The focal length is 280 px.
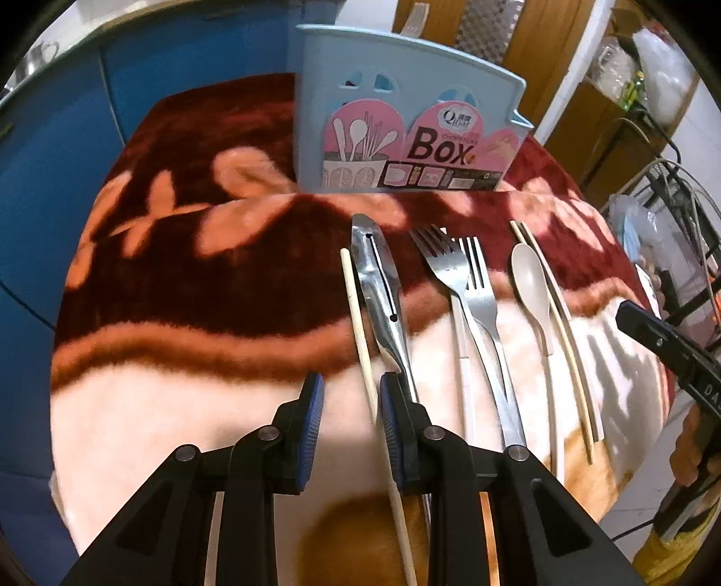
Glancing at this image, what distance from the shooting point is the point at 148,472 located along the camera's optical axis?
89 mm

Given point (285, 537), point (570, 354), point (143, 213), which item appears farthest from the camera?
point (143, 213)

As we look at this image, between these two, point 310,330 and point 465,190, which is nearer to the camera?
point 310,330

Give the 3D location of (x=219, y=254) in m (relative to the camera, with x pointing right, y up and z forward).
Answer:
(-0.078, 0.031, 0.145)

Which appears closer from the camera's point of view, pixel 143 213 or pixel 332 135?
pixel 332 135

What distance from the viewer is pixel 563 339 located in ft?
0.484

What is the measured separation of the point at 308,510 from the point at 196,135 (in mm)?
316

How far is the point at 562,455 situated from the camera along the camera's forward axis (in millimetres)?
111

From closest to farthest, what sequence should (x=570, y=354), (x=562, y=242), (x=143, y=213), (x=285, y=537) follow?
(x=285, y=537)
(x=570, y=354)
(x=143, y=213)
(x=562, y=242)

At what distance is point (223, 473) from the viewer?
2.55 inches

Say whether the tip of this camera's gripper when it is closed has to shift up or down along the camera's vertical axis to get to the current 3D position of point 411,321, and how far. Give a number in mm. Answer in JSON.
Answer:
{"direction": "up", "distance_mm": 28}

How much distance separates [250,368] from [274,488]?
0.066 meters

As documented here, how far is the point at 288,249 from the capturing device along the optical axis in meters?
0.152

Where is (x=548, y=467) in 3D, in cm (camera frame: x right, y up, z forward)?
(11.1, -9.1, 11.1)

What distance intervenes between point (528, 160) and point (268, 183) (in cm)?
31.1

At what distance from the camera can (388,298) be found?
141mm

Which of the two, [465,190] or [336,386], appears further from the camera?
[465,190]

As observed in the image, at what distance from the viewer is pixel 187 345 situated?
12.1 cm

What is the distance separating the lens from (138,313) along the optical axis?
0.404 feet

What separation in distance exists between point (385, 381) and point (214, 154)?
8.94 inches

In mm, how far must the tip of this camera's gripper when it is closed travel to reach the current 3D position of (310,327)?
33

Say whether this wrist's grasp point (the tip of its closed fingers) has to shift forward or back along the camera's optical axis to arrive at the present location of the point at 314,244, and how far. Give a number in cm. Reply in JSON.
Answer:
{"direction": "forward", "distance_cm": 2.5}

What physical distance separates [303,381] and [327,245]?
77 millimetres

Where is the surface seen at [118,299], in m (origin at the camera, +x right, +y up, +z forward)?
(-0.144, 0.006, 0.124)

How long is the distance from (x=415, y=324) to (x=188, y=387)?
4.67 inches

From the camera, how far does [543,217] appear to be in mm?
208

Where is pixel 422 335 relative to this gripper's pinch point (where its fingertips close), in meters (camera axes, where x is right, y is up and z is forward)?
(0.035, 0.021, 0.010)
